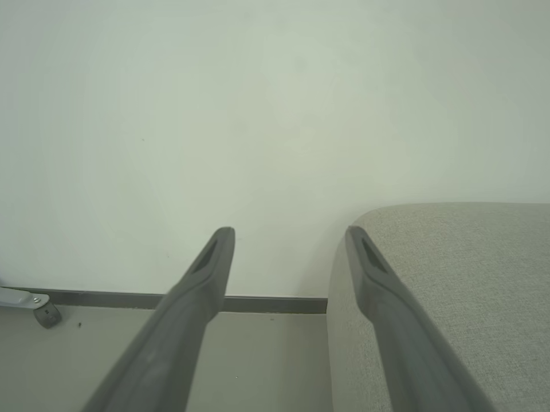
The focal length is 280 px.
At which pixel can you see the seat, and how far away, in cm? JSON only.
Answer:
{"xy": [506, 286], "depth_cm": 23.5}

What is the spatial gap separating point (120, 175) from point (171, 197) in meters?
0.100

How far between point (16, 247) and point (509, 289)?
93.3 centimetres

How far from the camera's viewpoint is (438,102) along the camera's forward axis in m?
0.420

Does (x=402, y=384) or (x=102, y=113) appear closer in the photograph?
(x=402, y=384)

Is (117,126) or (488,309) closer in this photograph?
(488,309)

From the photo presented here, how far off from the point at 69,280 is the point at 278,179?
0.592 metres

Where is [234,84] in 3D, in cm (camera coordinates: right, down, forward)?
(-6.2, -18.9, 45.4)

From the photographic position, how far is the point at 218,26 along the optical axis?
421 mm

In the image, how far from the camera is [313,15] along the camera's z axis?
1.306 ft

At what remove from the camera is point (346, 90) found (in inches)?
17.06

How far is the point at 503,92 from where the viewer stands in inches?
15.70

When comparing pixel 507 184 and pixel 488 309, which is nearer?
pixel 488 309

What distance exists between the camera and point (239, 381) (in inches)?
20.58

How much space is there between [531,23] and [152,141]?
608mm

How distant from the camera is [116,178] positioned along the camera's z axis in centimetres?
55.8

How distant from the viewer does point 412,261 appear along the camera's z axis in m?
0.302

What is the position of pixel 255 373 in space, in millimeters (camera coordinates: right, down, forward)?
(-40, 338, 534)
